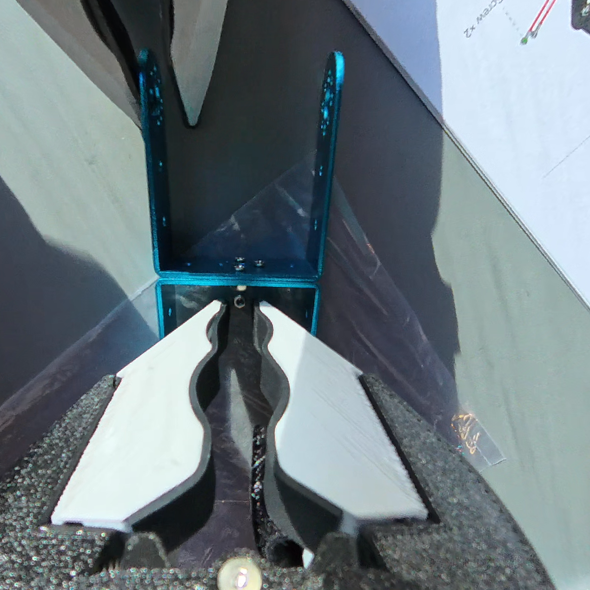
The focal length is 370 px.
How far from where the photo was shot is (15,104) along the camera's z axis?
12.2cm

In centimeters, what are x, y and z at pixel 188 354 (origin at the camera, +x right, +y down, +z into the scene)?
(-3.0, 1.7, 9.7)

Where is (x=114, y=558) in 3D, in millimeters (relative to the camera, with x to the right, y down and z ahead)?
(-30, 43, 52)

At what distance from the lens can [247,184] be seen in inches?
5.56

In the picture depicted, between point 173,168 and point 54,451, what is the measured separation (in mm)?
104

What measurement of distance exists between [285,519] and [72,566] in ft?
0.127

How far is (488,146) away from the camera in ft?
0.490

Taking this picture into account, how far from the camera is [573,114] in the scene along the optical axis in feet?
0.492

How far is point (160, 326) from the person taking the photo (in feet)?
0.423

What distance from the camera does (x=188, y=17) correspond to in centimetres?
9.8

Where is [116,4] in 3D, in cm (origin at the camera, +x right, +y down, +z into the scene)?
(-5.7, -8.8, 12.1)

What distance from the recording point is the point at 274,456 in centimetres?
7.0

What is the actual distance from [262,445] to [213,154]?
12.9 centimetres

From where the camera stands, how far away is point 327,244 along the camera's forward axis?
15.2 centimetres

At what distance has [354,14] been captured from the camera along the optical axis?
132mm
